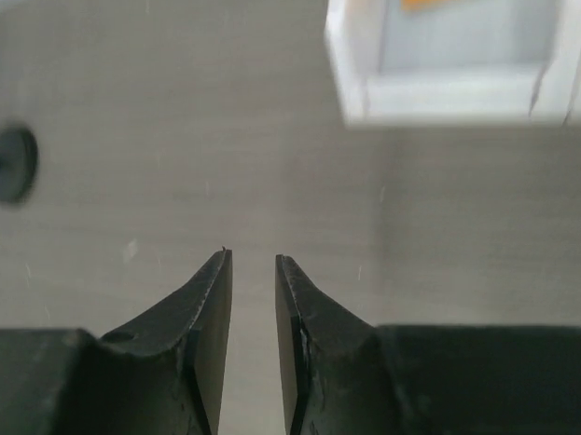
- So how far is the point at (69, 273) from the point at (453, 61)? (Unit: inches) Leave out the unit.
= 16.9
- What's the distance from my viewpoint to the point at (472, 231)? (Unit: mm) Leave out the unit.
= 263
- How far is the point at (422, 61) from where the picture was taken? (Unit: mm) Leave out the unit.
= 277
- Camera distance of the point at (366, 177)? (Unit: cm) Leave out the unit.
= 29.4
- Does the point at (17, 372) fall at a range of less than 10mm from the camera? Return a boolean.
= False
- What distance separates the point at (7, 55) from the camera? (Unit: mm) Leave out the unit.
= 528
